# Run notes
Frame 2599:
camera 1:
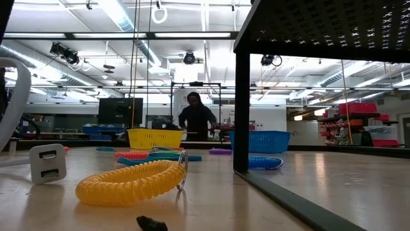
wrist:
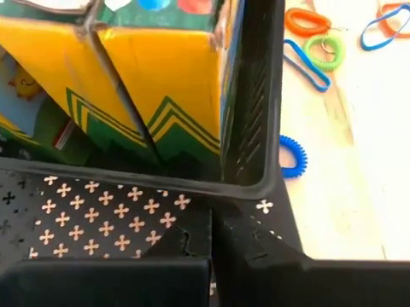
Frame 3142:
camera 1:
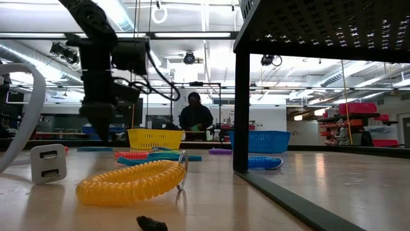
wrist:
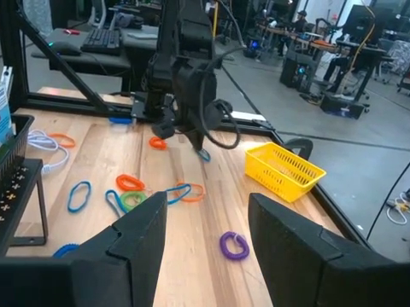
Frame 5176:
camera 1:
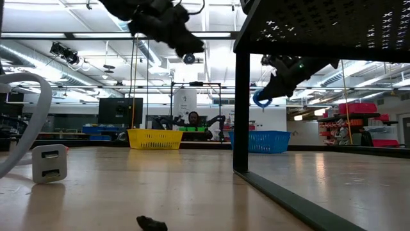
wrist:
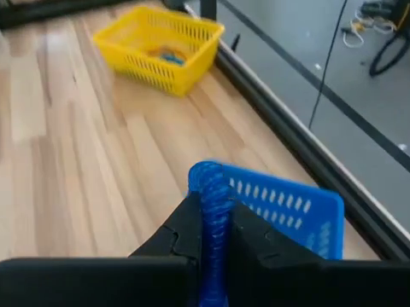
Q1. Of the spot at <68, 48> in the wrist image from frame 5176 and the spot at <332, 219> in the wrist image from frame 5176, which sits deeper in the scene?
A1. The spot at <68, 48> in the wrist image from frame 5176 is the farther one.

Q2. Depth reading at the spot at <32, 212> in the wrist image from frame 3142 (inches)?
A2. Looks like 16.3 in.

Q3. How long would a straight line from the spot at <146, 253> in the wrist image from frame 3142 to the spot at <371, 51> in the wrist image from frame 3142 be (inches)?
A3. Looks like 176.9 in.

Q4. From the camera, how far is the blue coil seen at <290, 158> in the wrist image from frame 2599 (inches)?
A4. Roughly 11.4 in from the viewpoint.

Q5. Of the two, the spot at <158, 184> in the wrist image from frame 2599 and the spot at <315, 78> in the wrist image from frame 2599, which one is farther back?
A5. The more distant is the spot at <315, 78> in the wrist image from frame 2599.

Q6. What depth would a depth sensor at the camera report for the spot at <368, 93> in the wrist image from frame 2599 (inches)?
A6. 12.5 in from the camera.

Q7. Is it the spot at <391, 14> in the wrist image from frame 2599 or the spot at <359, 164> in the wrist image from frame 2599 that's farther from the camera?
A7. It would be the spot at <391, 14> in the wrist image from frame 2599.

